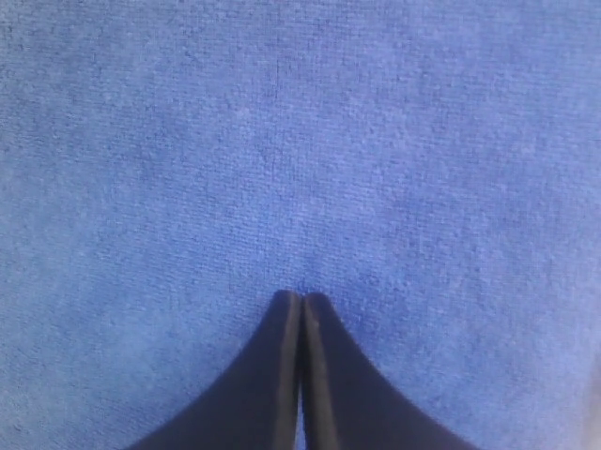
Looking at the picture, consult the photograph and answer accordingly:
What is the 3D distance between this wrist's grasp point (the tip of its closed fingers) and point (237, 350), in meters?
0.022

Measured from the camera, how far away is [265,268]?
12.6 cm

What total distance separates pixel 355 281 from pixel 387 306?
0.010m

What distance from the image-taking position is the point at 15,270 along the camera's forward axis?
145mm

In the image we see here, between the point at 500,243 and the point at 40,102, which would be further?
the point at 40,102

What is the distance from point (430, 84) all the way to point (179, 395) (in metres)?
0.111

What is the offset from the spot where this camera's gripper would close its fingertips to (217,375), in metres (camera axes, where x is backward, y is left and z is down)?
(-0.013, 0.023, 0.017)

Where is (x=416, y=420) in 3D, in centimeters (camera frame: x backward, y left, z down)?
(-6.6, -1.7, 3.0)

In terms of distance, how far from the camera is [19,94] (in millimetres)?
135

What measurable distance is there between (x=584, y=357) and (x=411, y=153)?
0.210ft

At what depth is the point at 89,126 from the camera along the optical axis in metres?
0.131

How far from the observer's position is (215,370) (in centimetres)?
13.4

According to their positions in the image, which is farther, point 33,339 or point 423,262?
point 33,339

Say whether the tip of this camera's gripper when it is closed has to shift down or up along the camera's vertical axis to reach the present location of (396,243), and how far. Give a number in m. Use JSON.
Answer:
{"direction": "up", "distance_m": 0.022}

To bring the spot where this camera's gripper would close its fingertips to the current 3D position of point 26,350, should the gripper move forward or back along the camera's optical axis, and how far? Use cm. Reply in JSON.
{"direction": "forward", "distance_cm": 2.9}

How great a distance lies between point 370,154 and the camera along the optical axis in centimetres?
11.5

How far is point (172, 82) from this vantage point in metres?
0.123

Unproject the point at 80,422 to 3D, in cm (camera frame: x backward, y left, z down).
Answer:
(-15.0, 7.0, 7.0)

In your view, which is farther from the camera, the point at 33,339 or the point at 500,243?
the point at 33,339

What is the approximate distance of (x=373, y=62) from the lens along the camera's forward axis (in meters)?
0.111

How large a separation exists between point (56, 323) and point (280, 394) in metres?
0.103

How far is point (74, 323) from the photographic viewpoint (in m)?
0.144

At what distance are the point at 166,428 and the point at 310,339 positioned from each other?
0.036 m

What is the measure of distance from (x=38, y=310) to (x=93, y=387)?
0.029 metres

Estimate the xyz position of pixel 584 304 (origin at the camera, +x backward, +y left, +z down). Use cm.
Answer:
(-10.9, -6.7, 2.3)
